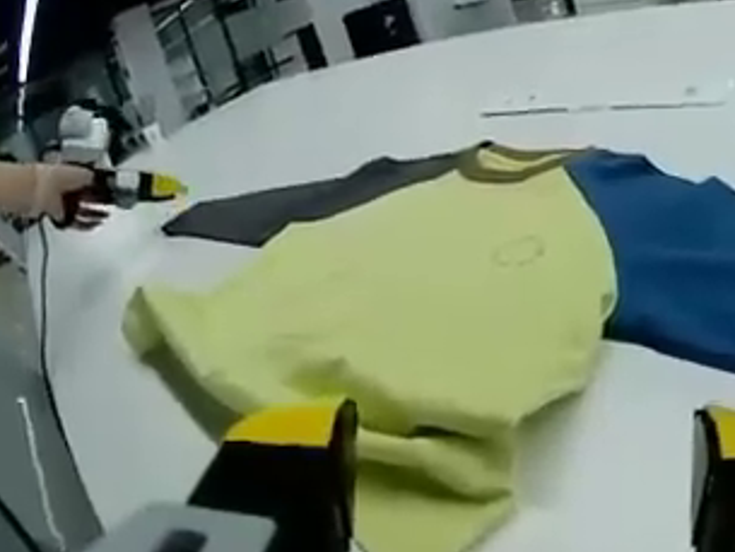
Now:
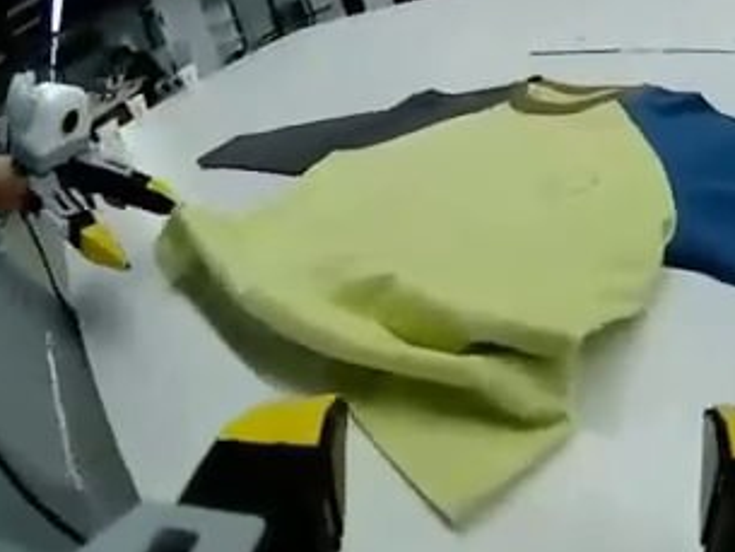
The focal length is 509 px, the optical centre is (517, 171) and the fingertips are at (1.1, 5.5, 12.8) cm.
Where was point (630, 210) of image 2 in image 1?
[572, 282]
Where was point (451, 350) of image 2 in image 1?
[397, 434]
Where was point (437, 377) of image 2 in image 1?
[386, 458]
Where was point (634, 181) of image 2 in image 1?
[578, 251]
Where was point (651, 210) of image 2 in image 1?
[593, 282]
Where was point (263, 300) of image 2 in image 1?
[224, 384]
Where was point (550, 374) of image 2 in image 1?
[492, 454]
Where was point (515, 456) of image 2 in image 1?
[462, 530]
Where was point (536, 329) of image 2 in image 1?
[473, 413]
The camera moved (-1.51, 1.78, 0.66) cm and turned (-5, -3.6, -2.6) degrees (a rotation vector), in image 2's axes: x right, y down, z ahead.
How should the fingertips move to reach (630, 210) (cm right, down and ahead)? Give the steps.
In image 1: (572, 282)
Lens distortion: small
Without the rotation = (572, 282) rotated by (5, 3.6, 2.6) degrees = (599, 240)
Parallax in x = 599 - 630 = -31 px
Pixels from centre = 599 - 517 = 82 px
Depth = (focal length * move right - pixels from centre * move ahead) / parallax = (509 * (-1.51) - 82 * 0.66) / (-31) = (-768.59 - 54.12) / (-31) = -822.71 / (-31) = 26.5 cm
Right of the camera = (x - centre x) * depth / focal length = (630 - 517) * 26.5 / 509 = 5.9 cm
Down from the camera = (y - centre y) * depth / focal length = (210 - 171) * 26.5 / 509 = 2.0 cm
Offset = (right, down, depth) - fingertips = (5.9, 2.0, 26.5) - (1.1, 5.5, 12.8) = (4.8, -3.5, 13.7) cm
Between the fingers? no
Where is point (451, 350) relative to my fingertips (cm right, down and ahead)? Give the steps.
In image 1: (397, 434)
Lens distortion: too large to triangulate
Estimated depth: about 19.4 cm
Right of the camera: about -2.6 cm
Down from the camera: about 7.2 cm
Offset = (right, down, depth) - fingertips = (-2.6, 7.2, 19.4) - (1.1, 5.5, 12.8) = (-3.7, 1.7, 6.6) cm
Between the fingers? no
